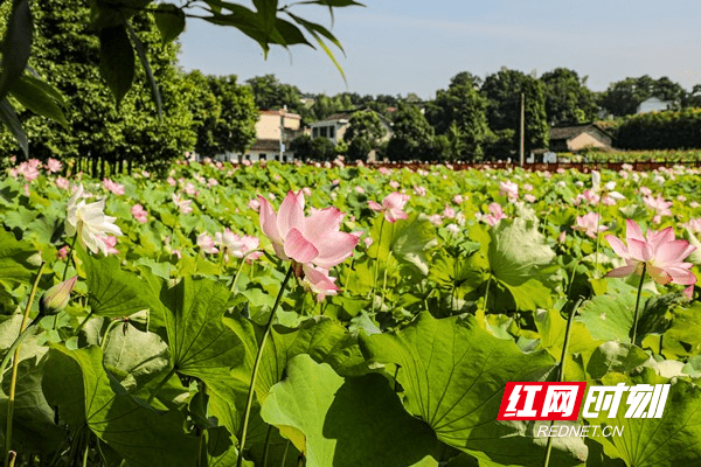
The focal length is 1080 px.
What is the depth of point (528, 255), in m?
2.463
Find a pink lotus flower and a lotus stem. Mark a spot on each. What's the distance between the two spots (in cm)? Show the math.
Pink lotus flower: at (306, 234), depth ≈ 236.8 cm
Lotus stem: at (638, 302), depth ≈ 242.1 cm
Offset in the image plane ≈ 76.0 cm
Depth offset = 242.1 - 236.8 = 5.3 cm
Straight-line distance = sqrt(offset in the image plane^2 + depth offset^2) = sqrt(76.0^2 + 5.3^2) = 76.2 cm
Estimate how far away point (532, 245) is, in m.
2.463
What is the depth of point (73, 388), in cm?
236.8
